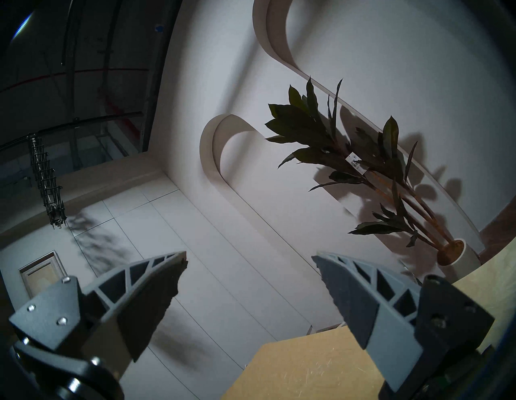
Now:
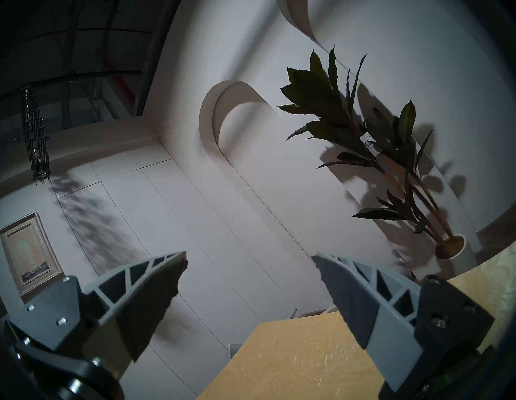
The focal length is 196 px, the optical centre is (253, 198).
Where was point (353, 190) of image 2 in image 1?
[349, 206]
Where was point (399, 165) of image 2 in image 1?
[389, 179]
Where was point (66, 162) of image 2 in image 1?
[79, 202]
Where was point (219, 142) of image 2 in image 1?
[221, 171]
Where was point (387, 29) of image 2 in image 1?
[364, 45]
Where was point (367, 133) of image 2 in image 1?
[352, 153]
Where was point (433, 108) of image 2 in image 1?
[418, 117]
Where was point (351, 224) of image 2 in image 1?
[353, 237]
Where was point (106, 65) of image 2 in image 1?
[108, 104]
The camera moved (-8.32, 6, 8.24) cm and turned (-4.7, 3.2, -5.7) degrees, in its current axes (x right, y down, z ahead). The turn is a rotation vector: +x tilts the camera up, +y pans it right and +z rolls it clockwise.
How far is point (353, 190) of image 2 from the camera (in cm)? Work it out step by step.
In image 1: (349, 206)
Lens distortion: small
Without the rotation = (349, 206) rotated by (4.7, -3.2, 5.7) degrees = (335, 199)
Parallax in x = 335 − 353 = -18 px
Pixels from centre = 335 − 253 = 82 px
Depth = (focal length × move right − pixels from centre × move ahead) / parallax = (196 × (-8.32) − 82 × 8.24) / (-18) = (-1630.72 − 675.68) / (-18) = -2306.4 / (-18) = 128.1 cm
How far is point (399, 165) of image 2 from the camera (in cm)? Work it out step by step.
In image 1: (389, 179)
Lens distortion: too large to triangulate
Depth ≈ 100.2 cm
